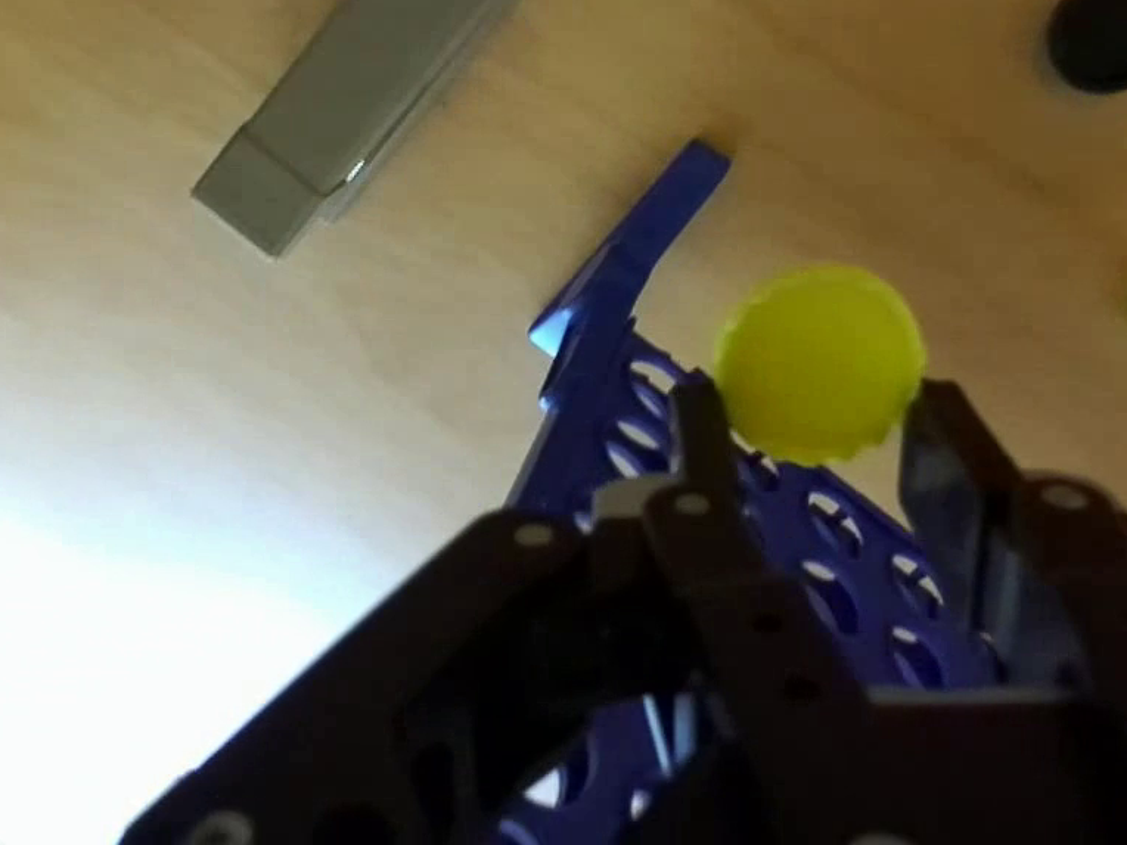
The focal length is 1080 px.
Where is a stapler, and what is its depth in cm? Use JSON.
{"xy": [384, 52], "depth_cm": 31.8}
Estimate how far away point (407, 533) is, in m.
0.48
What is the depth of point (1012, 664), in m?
0.12
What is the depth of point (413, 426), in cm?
44.5
